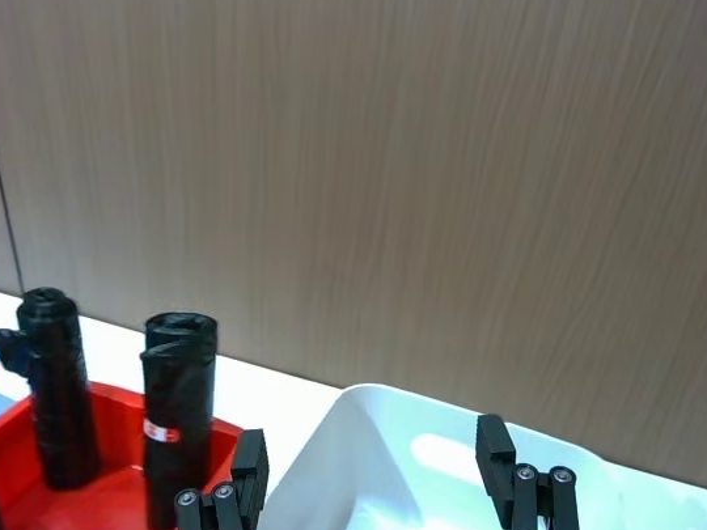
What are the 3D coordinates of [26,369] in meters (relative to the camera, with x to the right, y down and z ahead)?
(-0.224, 0.072, 0.352)

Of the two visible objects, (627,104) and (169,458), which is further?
(627,104)

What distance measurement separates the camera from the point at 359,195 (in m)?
0.466

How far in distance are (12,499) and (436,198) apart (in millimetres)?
407

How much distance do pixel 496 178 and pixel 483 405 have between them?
230 mm

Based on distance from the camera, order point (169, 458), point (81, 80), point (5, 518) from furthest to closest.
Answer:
1. point (81, 80)
2. point (5, 518)
3. point (169, 458)

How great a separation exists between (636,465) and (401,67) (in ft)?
1.417

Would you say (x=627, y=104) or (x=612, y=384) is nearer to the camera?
(x=627, y=104)

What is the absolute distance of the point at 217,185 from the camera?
504 mm

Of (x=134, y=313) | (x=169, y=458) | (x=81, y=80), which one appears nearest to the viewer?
(x=169, y=458)

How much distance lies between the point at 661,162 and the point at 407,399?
0.854ft

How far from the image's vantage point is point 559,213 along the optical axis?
420 mm

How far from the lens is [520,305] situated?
46.0 centimetres

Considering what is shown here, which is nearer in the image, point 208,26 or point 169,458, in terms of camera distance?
point 169,458

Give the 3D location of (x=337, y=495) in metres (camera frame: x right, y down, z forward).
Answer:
(-0.012, 0.177, 0.390)

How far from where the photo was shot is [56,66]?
1.657ft

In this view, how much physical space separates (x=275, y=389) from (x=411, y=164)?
27.7cm

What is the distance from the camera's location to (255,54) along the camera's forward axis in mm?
444

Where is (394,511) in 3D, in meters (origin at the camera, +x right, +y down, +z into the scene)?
(0.033, 0.198, 0.409)

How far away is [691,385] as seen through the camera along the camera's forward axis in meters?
0.441

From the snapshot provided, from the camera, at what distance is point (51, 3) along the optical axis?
0.481 meters

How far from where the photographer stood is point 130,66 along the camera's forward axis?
48.2 centimetres

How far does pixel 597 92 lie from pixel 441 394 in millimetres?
311
